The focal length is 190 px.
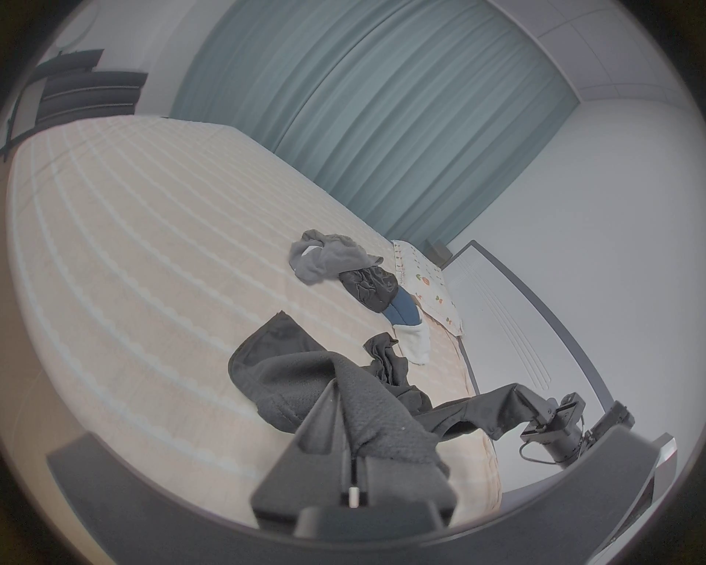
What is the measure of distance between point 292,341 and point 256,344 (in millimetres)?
59

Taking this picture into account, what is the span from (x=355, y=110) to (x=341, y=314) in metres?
1.534

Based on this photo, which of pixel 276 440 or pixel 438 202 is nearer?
pixel 276 440

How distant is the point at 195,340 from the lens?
0.735 feet

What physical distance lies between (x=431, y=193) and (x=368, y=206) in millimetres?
541

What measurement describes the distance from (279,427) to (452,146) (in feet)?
5.992

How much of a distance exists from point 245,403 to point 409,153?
1.685m

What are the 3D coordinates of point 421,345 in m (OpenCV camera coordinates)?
(0.204, 0.186, 0.528)

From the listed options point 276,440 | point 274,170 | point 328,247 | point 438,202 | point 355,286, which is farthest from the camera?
point 438,202

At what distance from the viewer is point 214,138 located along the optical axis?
71.0cm

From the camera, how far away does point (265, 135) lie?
128.7cm

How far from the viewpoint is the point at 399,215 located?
1541mm

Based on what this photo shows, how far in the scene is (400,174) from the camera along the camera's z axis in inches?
53.89

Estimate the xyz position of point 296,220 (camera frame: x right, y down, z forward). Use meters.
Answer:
(-0.206, -0.230, 0.675)

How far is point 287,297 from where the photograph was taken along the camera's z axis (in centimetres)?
40.6

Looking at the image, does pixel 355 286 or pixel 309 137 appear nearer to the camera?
pixel 355 286

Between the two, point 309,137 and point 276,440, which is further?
point 309,137

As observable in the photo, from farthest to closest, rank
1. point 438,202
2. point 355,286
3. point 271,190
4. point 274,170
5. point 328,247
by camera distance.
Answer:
point 438,202 → point 274,170 → point 271,190 → point 355,286 → point 328,247

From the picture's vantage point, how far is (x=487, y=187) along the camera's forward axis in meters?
1.325

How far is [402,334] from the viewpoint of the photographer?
558 mm

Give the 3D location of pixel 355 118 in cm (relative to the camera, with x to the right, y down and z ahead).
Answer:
(2.3, -124.4, 118.1)

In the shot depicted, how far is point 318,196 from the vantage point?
3.484 ft

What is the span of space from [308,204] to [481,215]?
4.751 feet
